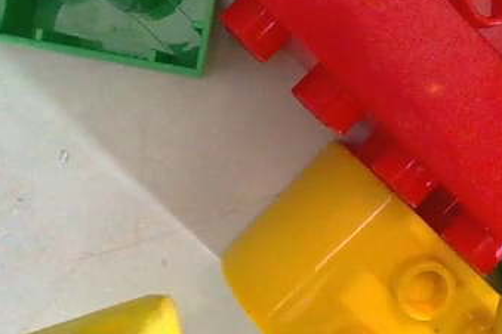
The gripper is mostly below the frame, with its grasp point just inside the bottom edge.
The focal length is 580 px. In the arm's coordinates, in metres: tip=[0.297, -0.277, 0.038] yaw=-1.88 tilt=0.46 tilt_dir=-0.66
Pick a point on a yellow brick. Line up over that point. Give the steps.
Yellow brick: at (365, 322)
Going straight down, the gripper lands at: (337, 324)
Gap right in the picture ≈ 0.004 m
Gap up in the picture ≈ -0.001 m
Picture right, in the arm's axes = (cos(yaw), sin(yaw)) = (cos(-1.88), sin(-1.88)) = (-0.304, -0.953)
Picture up, in the arm's axes = (-sin(yaw), cos(yaw)) = (0.953, -0.304)
Move = gap right × picture right + gap up × picture up = 0.004 × (-0.304, -0.953) + (-0.001) × (0.953, -0.304) = (-0.002, -0.004) m
Goal = tip + move = (0.297, -0.277) + (-0.002, -0.004) = (0.295, -0.281) m
Distance to move = √((-0.002)² + (-0.004)²) = 0.004 m
Lined up already (within 0.02 m)? 0.004 < 0.02, so yes
